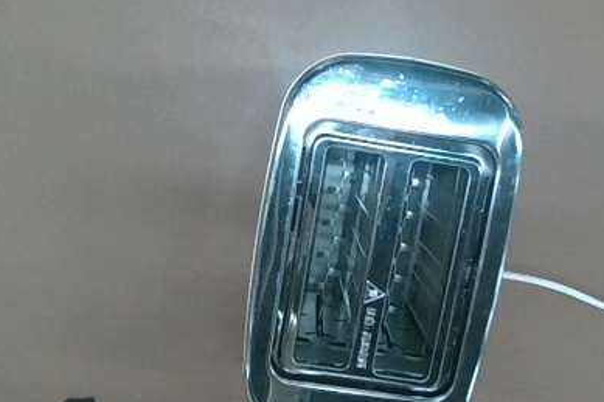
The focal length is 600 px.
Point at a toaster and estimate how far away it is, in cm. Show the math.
Location: (381, 250)
Opposite edges: (257, 233), (500, 274)
Size in the image = sqrt((500 - 257)^2 + (274 - 233)^2) = 246 px
Physical size ≈ 15.3 cm
Depth = focal length * physical size / size in the image = 600 * 15.3 / 246 = 37.3 cm
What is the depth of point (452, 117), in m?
0.356
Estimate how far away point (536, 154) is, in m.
0.547
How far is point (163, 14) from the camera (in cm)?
52.4
